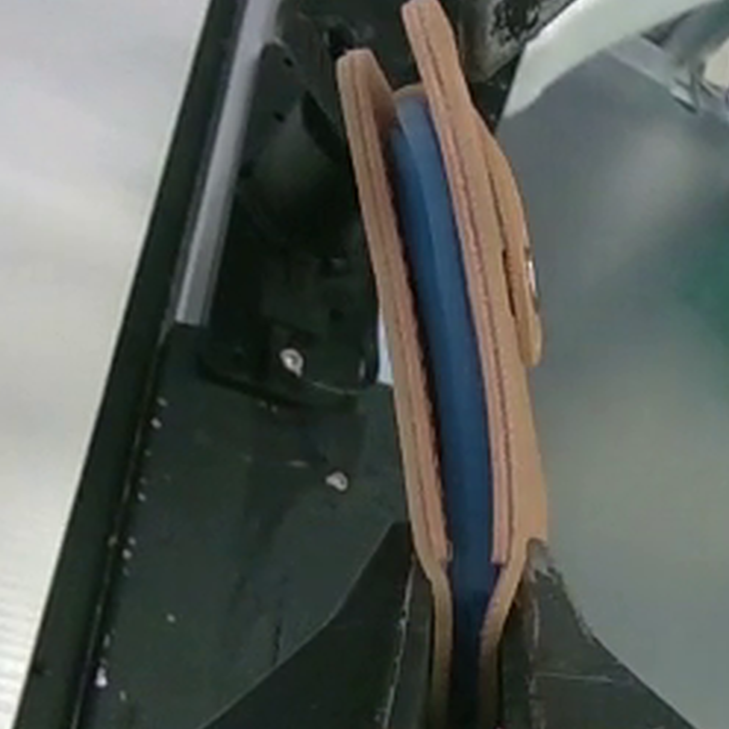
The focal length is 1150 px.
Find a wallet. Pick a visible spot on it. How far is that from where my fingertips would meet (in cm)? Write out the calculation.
Where the fingertips would meet: pixel (463, 564), depth ≈ 14.9 cm
Wallet: pixel (445, 221), depth ≈ 12.1 cm
Ahead = object depth − fingertip depth = 12.1 − 14.9 = -2.8 cm
Right of the fingertips ≈ -0.2 cm
Down from the fingertips ≈ -4.0 cm
Distance = √(ahead² + right² + down²) = √((-2.8)² + (-0.2)² + (-4.0)²) = 4.9 cm
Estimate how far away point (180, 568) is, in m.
0.413
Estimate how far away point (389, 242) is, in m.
0.123
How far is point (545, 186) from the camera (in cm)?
64.7
